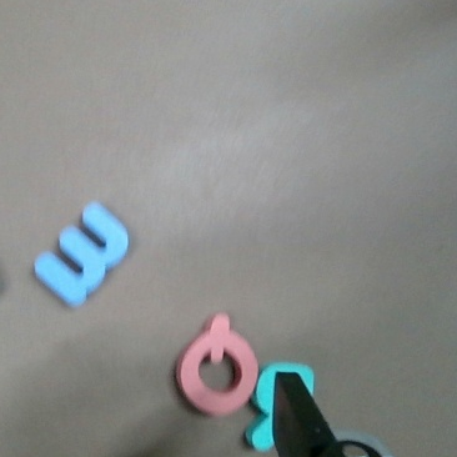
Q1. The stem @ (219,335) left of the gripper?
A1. nope

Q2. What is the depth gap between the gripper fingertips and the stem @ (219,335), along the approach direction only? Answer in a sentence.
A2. Ignoring sideways offset, the stem @ (219,335) is ahead of the fingertips along the gripper's pointing direction by 35 millimetres.

